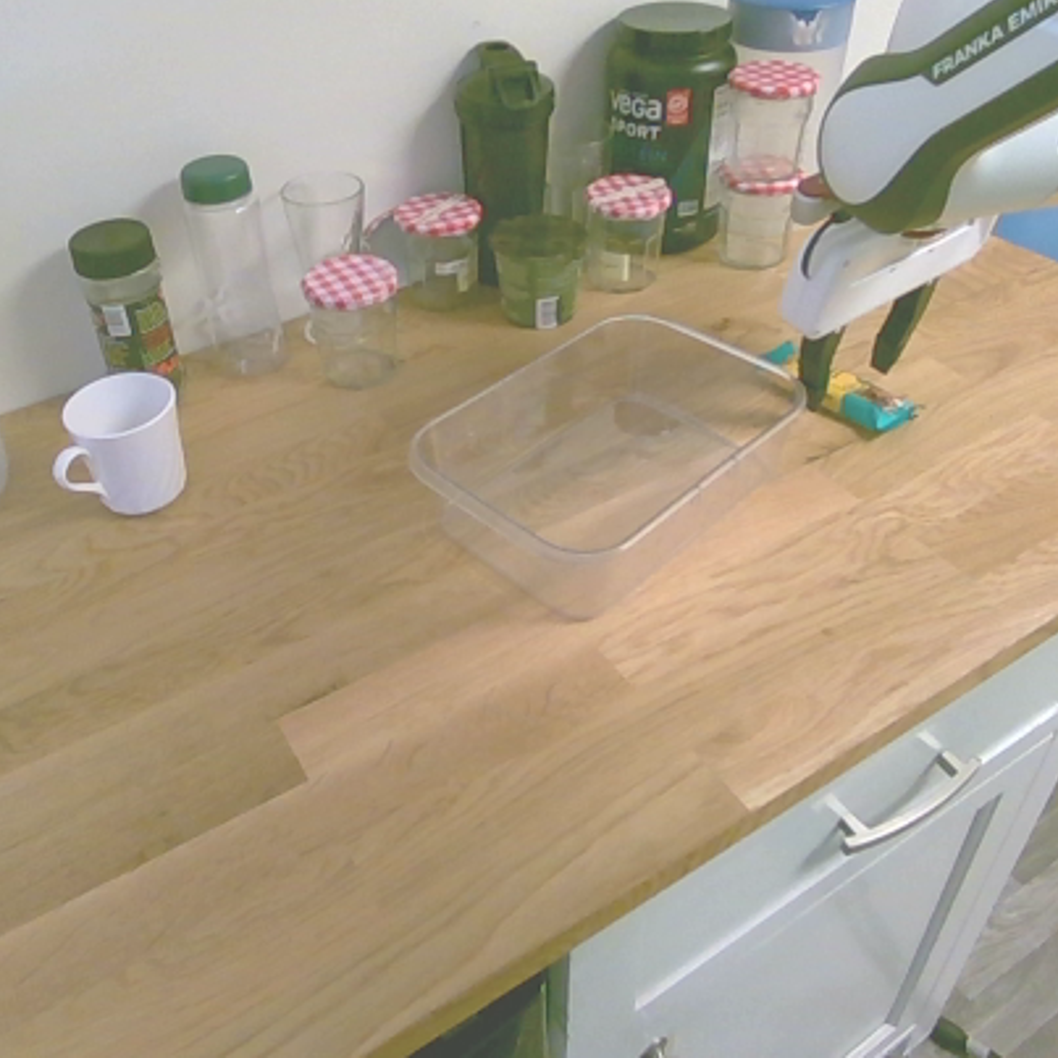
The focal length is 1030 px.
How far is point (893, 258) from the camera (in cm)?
73.9
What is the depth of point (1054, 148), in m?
0.56
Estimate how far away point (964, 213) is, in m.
0.58
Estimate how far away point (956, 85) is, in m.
0.51
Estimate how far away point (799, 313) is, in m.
0.73
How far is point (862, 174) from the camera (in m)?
0.57
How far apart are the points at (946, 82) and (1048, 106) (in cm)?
5.4
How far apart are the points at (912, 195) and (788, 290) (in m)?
0.17
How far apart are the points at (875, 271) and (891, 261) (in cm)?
1.9
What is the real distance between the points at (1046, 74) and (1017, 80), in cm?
1.6
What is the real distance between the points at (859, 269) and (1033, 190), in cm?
15.2
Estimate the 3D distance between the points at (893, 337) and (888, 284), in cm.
10.4
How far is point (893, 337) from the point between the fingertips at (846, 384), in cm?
5.3
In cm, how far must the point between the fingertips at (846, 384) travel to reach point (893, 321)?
6.2
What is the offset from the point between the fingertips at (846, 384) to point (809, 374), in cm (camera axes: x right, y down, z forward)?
-4.6, -0.6, -4.2
